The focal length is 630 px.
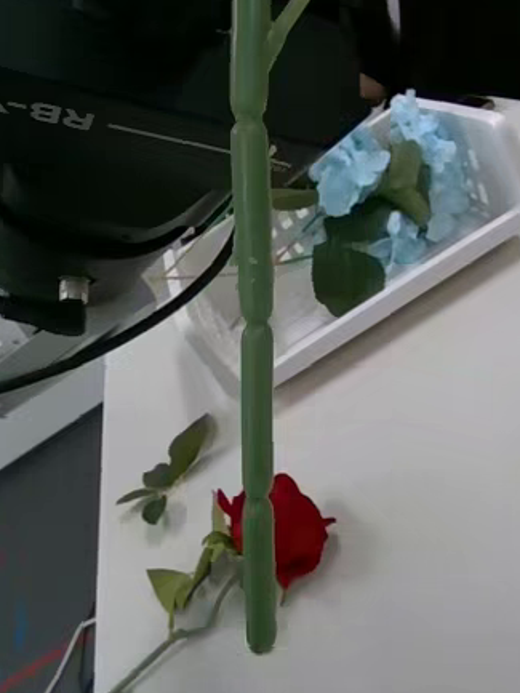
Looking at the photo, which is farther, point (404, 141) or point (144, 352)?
point (144, 352)

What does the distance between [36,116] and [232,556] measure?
0.43 m

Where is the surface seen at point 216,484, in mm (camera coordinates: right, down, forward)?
(-41, 131, 596)

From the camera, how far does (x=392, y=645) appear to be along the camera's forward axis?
375 mm

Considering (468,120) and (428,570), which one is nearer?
(428,570)

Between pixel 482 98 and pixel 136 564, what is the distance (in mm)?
811

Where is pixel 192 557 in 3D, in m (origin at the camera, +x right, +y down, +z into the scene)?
(-0.058, 0.181, 0.533)

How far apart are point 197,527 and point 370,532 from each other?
17.6 centimetres

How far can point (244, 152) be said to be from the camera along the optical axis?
4.00 inches

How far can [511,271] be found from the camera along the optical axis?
60.6 centimetres

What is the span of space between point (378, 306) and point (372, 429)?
137mm

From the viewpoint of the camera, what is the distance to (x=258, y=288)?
105 millimetres

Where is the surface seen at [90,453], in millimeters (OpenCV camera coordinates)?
(-674, 427, 2480)

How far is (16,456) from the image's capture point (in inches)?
106.91

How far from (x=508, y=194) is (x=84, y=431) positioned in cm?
232.3

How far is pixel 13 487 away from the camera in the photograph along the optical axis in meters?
2.62

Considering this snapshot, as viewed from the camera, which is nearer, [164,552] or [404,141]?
[164,552]

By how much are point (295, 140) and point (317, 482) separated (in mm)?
405

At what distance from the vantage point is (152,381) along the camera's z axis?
849 mm

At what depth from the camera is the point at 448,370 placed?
0.54 meters

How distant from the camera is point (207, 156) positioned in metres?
0.16

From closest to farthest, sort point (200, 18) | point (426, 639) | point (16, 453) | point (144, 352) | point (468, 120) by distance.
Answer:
point (200, 18), point (426, 639), point (468, 120), point (144, 352), point (16, 453)

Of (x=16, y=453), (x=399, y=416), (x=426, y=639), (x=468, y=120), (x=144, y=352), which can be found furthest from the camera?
(x=16, y=453)
